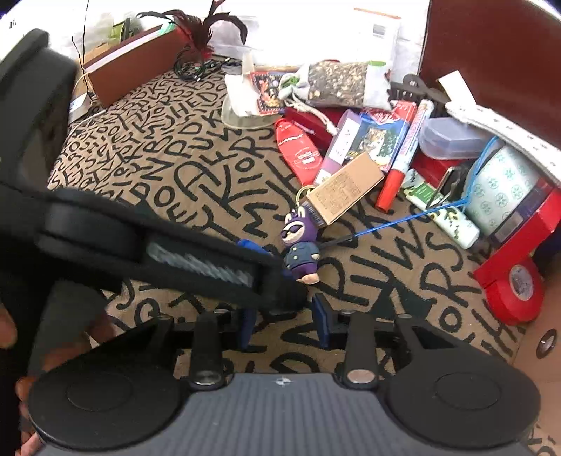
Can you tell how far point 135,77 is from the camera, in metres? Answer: 0.439 metres
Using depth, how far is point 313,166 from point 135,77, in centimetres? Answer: 51.1 centimetres
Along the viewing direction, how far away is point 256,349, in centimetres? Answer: 17.4 centimetres
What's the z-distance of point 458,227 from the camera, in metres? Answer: 0.200 metres
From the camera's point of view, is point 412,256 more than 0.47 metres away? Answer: no
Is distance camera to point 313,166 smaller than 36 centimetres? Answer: yes
